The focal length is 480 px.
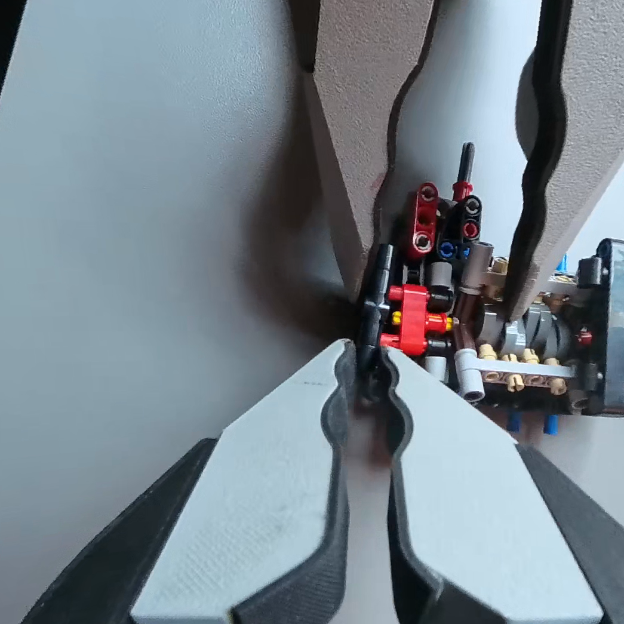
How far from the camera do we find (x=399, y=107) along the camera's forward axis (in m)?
0.132

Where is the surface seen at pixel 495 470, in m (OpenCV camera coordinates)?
(0.034, 0.029, 0.082)

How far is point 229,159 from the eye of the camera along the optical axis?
0.185m

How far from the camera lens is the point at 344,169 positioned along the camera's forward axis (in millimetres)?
132

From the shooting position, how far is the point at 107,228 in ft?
0.585

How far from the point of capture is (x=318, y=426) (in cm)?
9.7

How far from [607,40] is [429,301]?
0.079m

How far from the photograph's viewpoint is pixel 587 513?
0.070 m

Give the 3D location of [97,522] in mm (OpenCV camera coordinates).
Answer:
(-73, 73, 164)

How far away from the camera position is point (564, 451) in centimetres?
18.2

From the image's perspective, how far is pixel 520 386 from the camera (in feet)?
0.483

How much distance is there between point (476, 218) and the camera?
16.7 centimetres

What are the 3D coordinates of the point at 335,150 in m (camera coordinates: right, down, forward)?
(0.007, -0.039, 0.131)
